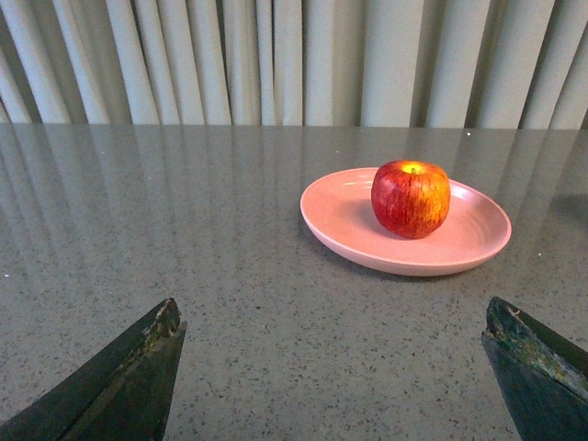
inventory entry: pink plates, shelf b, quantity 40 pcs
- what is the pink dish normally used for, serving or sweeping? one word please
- serving
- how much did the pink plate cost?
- i can't tell the price of the plate from a photo.
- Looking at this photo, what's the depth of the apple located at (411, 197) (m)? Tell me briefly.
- Its depth is about 0.309 m.
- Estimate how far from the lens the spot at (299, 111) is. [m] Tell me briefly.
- Approximately 0.703 m.
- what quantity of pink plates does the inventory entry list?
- 40 pcs
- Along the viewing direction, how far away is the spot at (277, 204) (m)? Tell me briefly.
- About 0.419 m.
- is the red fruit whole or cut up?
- it's whole
